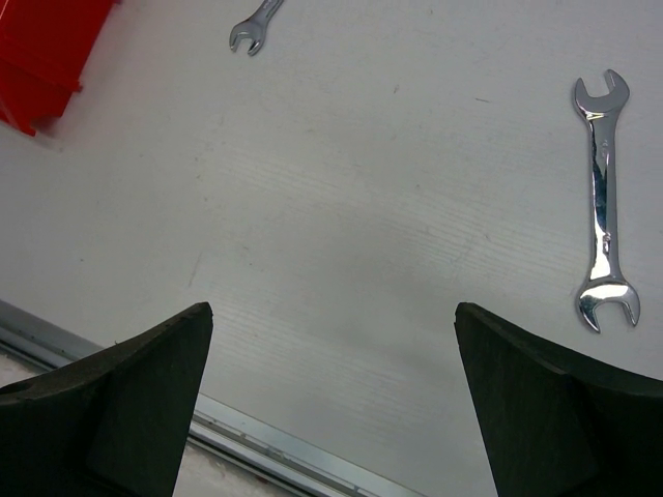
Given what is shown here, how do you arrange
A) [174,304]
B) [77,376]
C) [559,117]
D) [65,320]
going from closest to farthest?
[77,376]
[559,117]
[174,304]
[65,320]

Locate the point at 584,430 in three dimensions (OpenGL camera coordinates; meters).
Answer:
(0.045, -0.032, -0.072)

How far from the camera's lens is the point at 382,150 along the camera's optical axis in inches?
11.81

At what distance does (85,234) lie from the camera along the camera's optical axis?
1.146ft

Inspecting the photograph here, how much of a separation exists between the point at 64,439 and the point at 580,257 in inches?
11.16

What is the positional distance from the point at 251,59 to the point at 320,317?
0.218 meters

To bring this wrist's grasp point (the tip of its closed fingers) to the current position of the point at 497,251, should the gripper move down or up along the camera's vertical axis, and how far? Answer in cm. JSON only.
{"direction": "up", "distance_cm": 2.3}

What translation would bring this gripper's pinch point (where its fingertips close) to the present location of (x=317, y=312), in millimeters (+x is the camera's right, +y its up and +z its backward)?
(-12, -21, -148)

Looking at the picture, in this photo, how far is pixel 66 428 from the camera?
7.0 cm

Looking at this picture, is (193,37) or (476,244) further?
(193,37)

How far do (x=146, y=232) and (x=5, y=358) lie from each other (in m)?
0.166

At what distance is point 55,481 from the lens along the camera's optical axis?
68 millimetres

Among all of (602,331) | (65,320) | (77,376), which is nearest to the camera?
(77,376)

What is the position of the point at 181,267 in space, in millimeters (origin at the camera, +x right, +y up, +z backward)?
(-124, -13, -325)

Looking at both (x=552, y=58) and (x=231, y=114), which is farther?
(x=231, y=114)

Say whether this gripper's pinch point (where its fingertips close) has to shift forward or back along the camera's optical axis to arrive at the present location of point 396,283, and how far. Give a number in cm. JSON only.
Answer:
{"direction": "forward", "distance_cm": 13.8}

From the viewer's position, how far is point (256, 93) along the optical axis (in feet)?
1.079

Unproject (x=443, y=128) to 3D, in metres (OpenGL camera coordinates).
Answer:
(0.077, 0.088, -0.292)

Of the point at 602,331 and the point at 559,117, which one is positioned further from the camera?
the point at 559,117

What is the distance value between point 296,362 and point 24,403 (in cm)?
24.0

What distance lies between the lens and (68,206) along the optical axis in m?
0.357

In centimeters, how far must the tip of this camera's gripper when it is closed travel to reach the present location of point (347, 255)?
15.0

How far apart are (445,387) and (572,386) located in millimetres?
209

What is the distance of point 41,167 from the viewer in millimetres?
368

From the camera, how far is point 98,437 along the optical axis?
7.9 centimetres

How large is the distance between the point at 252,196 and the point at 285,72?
103 mm

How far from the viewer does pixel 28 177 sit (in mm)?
370
